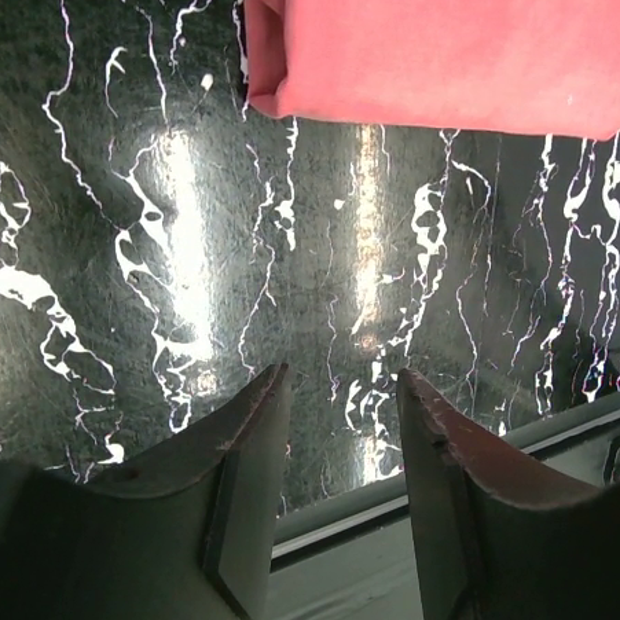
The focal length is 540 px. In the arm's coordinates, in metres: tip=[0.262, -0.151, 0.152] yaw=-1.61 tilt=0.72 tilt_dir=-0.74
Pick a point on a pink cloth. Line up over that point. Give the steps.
Pink cloth: at (507, 52)
Spot straight below the gripper: (204, 262)
Offset right in the image ≈ 0.149 m
Offset up in the image ≈ 0.102 m
Image right, in the arm's axes = (cos(yaw), sin(yaw)) = (cos(-1.61), sin(-1.61)) = (-0.039, -0.999)
Image up, in the arm's axes = (-sin(yaw), cos(yaw)) = (0.999, -0.039)
Move = offset right × image right + offset up × image up = 0.149 × (-0.039, -0.999) + 0.102 × (0.999, -0.039) = (0.096, -0.153) m
New position = tip + move = (0.262, -0.151) + (0.096, -0.153) = (0.358, -0.304) m
Length of the move = √(0.096² + (-0.153)²) = 0.181 m
Lined up before moving (within 0.02 m)? 0.181 ≥ 0.02, so no
